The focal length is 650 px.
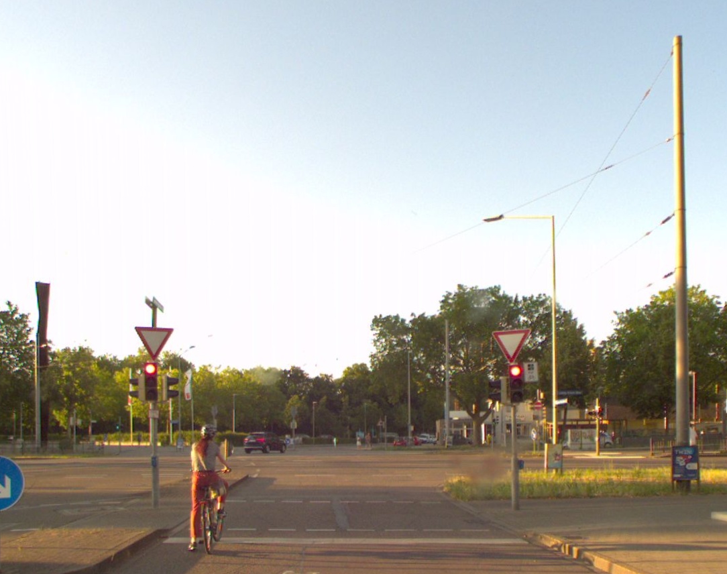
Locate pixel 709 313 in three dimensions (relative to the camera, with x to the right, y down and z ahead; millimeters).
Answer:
(35192, 3191, 70154)

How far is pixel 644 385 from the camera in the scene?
61649 millimetres

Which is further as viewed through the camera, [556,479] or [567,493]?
[556,479]

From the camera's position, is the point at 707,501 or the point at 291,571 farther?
the point at 707,501

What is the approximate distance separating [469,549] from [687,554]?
2.71 m

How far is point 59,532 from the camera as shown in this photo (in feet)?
30.1

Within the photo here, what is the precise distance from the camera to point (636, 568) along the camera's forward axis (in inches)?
270

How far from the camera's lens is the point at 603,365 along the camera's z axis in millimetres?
72753

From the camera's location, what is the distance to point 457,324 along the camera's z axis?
63917mm

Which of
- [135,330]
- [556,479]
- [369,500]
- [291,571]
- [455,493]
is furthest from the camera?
[556,479]

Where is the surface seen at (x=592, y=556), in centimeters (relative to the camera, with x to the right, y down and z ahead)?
(287, 331, 782)

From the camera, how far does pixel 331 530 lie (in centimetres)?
1055

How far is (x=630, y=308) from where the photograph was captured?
251 ft

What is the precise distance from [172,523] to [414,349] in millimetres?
55734

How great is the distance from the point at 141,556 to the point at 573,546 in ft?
19.1

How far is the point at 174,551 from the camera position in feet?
27.2

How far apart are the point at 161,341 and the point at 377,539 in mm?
6985

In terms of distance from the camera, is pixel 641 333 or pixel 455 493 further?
pixel 641 333

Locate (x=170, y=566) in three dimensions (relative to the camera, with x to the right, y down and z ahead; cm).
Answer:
(-237, 334, 732)

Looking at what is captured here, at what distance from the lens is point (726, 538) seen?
8790mm

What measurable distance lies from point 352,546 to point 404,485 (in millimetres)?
11464

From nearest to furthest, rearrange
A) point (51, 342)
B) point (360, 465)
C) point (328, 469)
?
point (328, 469) → point (360, 465) → point (51, 342)

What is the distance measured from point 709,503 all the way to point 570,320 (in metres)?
49.3
